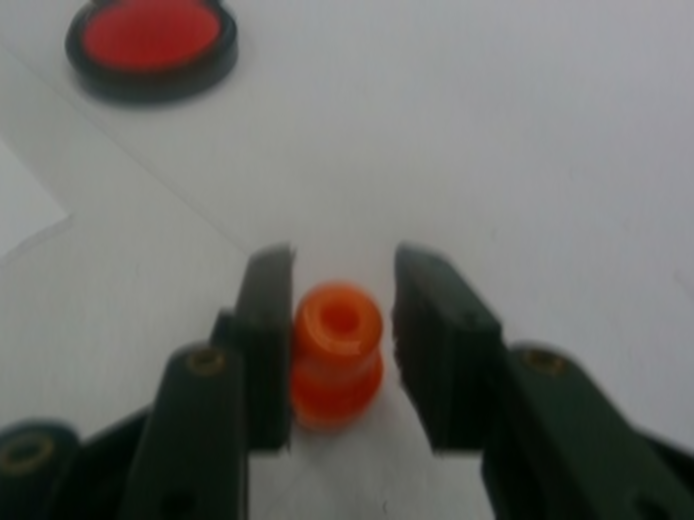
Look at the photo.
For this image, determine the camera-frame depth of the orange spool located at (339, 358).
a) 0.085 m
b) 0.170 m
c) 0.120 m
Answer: a
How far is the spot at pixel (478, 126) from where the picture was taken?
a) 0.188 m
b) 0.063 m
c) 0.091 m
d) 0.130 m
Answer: a
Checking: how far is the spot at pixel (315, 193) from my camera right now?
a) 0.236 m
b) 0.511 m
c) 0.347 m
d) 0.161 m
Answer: d
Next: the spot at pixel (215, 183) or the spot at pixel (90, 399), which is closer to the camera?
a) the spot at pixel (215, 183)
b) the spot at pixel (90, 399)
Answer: b
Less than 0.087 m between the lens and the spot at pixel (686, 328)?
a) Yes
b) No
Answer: b
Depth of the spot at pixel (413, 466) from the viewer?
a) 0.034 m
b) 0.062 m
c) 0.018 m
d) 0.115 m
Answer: d
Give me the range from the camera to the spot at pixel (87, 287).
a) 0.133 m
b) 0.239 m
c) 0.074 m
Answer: a
